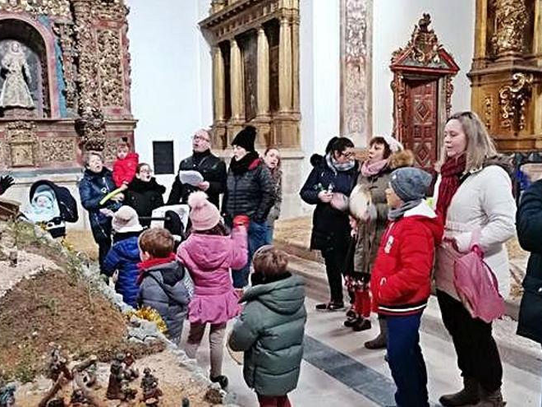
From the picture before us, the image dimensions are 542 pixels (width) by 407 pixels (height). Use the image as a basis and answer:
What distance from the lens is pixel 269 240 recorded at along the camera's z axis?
5283 mm

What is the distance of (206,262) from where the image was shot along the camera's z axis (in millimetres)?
3233

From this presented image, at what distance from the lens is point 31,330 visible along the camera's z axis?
2965 mm

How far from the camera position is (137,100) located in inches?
457

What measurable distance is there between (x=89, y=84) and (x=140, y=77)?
1.23 meters

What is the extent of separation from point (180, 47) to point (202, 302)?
9812 millimetres

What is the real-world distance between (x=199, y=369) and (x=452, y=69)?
8447 mm

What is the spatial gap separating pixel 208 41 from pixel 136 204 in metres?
7.73

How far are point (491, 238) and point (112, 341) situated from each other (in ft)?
6.51

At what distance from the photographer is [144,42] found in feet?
37.9

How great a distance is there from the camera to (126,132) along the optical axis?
441 inches

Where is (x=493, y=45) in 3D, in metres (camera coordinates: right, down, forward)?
(3.83, -2.72, 9.46)

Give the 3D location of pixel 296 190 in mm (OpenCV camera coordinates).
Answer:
(418, -218, 9204)

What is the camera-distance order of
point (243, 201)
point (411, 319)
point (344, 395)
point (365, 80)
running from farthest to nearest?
point (365, 80) > point (243, 201) > point (344, 395) > point (411, 319)

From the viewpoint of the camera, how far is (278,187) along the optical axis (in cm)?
553

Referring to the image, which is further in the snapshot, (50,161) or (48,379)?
(50,161)

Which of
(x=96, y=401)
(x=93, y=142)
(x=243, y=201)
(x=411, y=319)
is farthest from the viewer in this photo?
(x=93, y=142)

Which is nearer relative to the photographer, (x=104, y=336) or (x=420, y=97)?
(x=104, y=336)

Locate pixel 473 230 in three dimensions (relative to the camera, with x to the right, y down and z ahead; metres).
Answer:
(0.96, 0.13, 2.61)

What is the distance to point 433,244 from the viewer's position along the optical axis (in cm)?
261

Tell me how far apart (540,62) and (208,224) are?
7.78 metres

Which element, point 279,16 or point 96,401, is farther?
point 279,16

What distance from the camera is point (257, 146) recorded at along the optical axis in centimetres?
1011
